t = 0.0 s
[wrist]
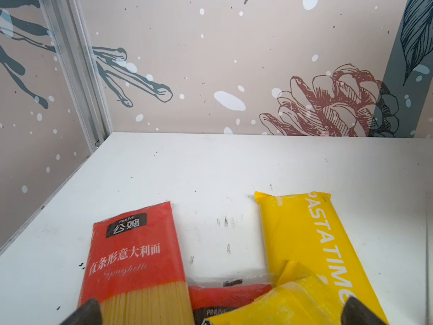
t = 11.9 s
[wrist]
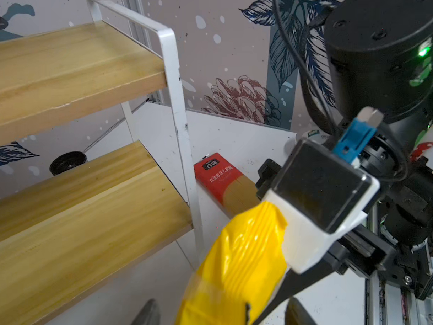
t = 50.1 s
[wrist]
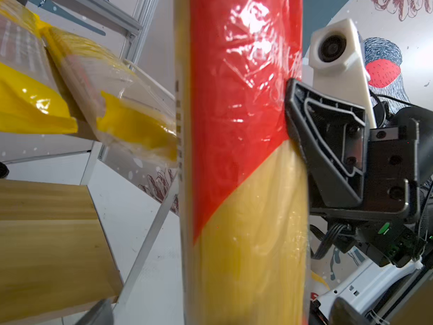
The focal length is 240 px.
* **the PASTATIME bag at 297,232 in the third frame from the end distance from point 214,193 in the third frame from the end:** 125 mm
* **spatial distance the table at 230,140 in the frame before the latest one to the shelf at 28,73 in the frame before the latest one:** 520 mm
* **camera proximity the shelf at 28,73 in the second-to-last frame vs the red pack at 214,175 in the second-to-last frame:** the shelf
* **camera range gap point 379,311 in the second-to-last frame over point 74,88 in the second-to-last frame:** 178 mm
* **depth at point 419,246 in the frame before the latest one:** 397 mm
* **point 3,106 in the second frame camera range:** 156 mm
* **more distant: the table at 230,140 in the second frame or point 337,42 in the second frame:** the table at 230,140 in the second frame
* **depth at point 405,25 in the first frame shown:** 397 mm
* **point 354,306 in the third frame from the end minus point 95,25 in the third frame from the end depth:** -345 mm
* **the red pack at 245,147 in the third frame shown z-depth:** 99 mm
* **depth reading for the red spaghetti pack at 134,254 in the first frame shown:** 208 mm
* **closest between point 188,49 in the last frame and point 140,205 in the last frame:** point 188,49 in the last frame
